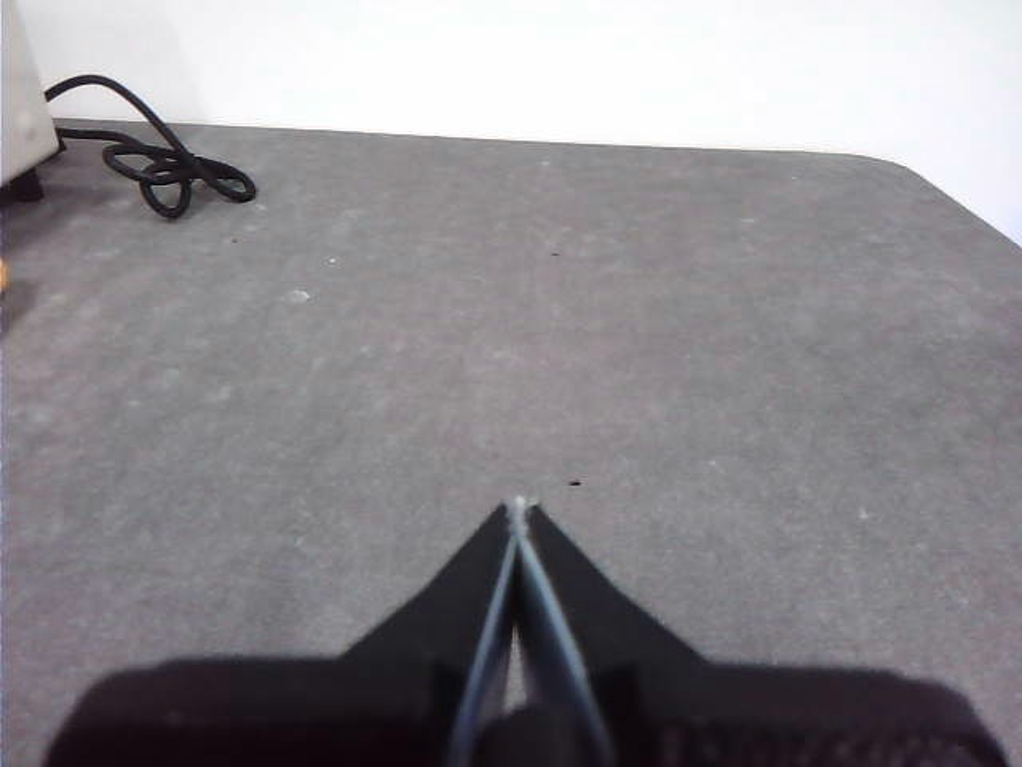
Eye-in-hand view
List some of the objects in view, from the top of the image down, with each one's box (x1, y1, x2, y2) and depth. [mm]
1. white appliance: [0, 0, 59, 185], 506 mm
2. black power cord: [45, 75, 257, 219], 533 mm

